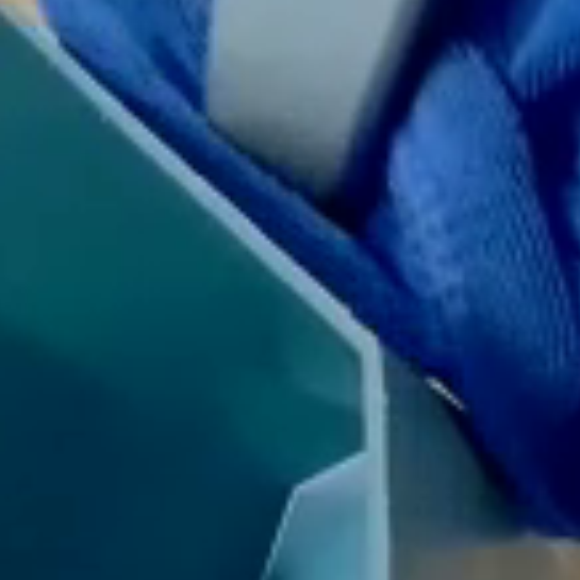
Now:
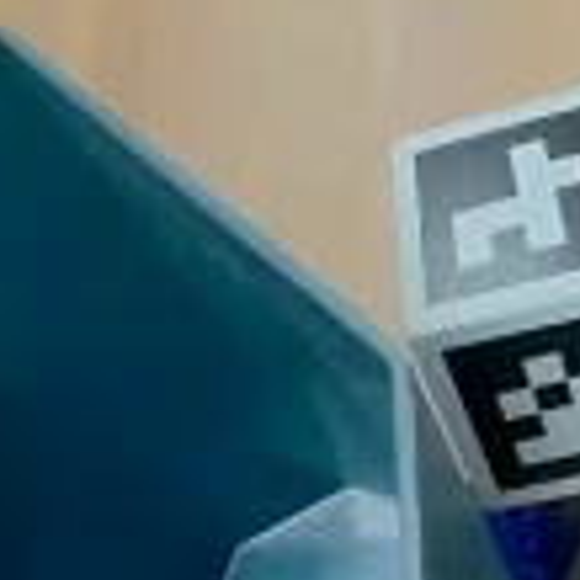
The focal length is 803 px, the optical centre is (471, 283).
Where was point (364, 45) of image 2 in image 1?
hidden
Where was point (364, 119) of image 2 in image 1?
hidden
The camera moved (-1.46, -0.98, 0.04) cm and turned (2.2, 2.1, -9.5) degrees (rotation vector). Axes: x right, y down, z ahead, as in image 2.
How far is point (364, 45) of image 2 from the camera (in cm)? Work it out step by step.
Same point in image 1: hidden, so can't triangulate
Estimated depth ≈ 49.9 cm
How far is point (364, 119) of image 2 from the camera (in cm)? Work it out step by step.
Same point in image 1: hidden, so can't triangulate
Estimated depth ≈ 47.7 cm
